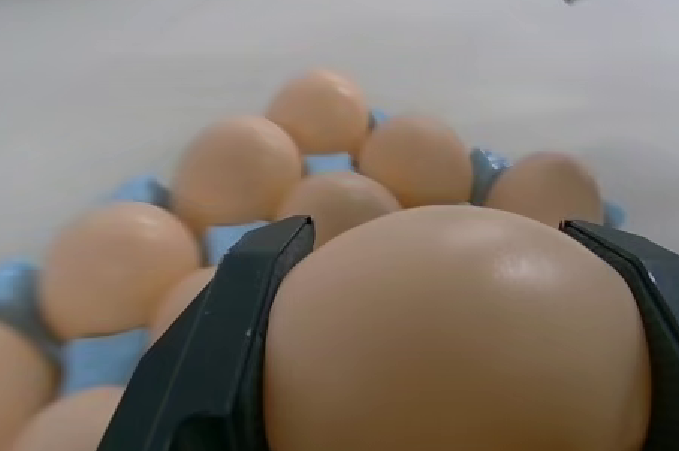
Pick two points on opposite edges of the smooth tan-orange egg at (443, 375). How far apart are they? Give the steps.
True size ≈ 4.4 cm
Opposite edges: (265, 375), (648, 375)
Size in pixels = 648 − 265 = 383 px
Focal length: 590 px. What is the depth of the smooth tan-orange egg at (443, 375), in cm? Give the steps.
Distance = focal length × true size ÷ size in pixels = 590 × 4.4 ÷ 383 = 6.8 cm
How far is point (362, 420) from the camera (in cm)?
6.2
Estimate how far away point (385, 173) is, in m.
0.230
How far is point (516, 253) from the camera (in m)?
0.071
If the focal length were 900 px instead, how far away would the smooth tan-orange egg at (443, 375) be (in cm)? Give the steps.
Distance = focal length × true size ÷ size in pixels = 900 × 4.4 ÷ 383 = 10.3 cm
